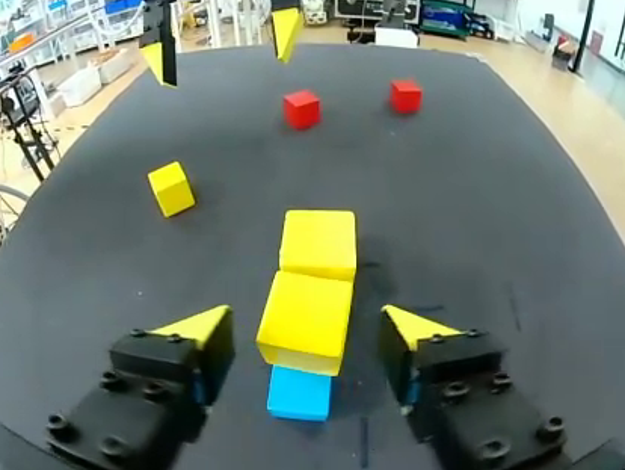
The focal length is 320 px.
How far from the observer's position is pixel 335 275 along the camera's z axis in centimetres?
12.2

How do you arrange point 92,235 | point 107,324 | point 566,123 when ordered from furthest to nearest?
point 566,123, point 92,235, point 107,324

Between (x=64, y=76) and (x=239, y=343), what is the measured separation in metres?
4.168

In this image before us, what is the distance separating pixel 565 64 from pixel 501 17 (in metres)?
1.108

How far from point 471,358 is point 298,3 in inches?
8.77

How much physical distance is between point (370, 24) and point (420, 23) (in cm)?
68.1

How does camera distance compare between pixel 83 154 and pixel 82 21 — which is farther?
pixel 82 21

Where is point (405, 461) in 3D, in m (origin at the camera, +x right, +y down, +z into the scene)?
(0.050, 0.129, 0.141)

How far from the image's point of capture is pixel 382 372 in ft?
0.582

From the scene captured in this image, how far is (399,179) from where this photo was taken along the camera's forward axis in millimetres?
286

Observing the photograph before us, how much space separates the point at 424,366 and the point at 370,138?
0.961ft

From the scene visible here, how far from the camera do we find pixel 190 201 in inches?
10.42

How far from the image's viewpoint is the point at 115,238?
0.245 metres

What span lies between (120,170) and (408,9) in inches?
145.93

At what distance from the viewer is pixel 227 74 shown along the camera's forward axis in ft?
1.481

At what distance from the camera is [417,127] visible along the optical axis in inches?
13.49

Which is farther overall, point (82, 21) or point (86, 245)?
point (82, 21)

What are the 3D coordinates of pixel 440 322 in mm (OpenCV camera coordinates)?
(84, 60, 196)

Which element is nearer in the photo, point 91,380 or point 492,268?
point 91,380

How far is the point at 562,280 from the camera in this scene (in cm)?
20.5

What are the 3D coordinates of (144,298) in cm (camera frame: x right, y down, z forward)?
(-12.3, 5.0, 20.9)

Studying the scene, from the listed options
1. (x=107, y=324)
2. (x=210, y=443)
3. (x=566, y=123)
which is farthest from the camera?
(x=566, y=123)

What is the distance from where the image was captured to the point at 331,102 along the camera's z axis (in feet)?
1.249
